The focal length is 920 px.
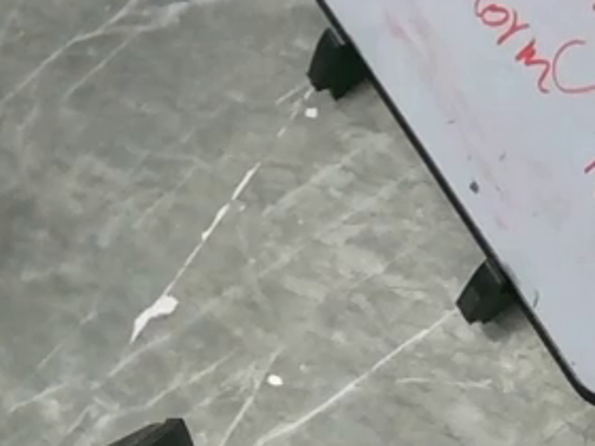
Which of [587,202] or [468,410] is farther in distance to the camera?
[468,410]

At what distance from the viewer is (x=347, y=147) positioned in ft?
1.594

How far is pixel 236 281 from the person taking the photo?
19.27 inches

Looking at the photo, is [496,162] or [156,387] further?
[156,387]

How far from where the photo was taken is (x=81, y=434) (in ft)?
1.645

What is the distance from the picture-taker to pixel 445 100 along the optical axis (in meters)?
0.414

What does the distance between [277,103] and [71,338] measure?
0.168m

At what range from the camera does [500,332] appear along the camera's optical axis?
1.353 feet

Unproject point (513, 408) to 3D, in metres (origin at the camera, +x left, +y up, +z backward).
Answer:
(-0.095, -0.082, -0.397)

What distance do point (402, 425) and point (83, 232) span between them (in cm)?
22.4

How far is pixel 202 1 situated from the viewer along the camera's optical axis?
56.6cm

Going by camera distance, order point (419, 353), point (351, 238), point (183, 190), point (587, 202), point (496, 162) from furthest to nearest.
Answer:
point (183, 190) > point (351, 238) > point (419, 353) > point (496, 162) > point (587, 202)

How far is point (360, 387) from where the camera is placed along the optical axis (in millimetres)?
436

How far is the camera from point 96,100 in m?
0.577

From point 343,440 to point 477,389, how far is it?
0.069 meters

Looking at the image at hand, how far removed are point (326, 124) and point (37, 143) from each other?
187 millimetres

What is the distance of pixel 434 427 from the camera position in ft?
1.350

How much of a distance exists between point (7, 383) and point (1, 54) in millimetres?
211

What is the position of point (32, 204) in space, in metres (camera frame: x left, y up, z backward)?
(0.147, 0.008, -0.572)

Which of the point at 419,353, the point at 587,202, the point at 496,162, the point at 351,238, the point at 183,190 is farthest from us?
the point at 183,190

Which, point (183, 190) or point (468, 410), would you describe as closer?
point (468, 410)

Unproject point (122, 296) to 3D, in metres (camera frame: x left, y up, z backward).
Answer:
(0.091, -0.040, -0.520)

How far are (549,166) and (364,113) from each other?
0.497ft
